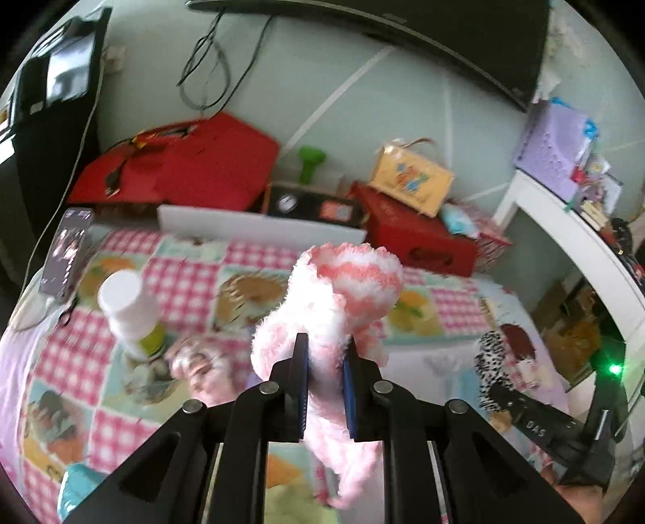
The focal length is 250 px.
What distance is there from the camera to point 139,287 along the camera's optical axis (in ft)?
0.590

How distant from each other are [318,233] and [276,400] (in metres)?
0.398

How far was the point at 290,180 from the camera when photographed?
2.251 feet

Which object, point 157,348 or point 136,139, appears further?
point 136,139

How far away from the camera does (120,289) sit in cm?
17.0

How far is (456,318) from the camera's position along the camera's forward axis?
40.4 cm

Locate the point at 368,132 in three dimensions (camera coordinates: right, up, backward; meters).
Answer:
(0.132, 0.407, -0.601)

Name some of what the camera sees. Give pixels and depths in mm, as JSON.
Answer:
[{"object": "patterned bedspread", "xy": [193, 282], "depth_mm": 320}, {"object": "fluffy pink-and-white striped cloth", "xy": [343, 290], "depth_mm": 118}, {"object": "white-capped bottle", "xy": [129, 310], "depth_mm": 167}]

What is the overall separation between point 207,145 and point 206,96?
9.63 inches

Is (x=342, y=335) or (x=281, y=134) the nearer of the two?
(x=342, y=335)

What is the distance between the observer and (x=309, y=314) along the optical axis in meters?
0.115

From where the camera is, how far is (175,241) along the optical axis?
0.363 meters

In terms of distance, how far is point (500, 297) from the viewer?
19.46 inches

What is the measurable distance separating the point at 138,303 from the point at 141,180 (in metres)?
0.375

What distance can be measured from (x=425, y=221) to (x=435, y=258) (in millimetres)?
100

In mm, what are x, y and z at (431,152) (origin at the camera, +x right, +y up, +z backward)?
(339, 385, -643)

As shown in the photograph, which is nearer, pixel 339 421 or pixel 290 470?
pixel 339 421

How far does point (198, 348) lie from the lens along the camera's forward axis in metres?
0.236
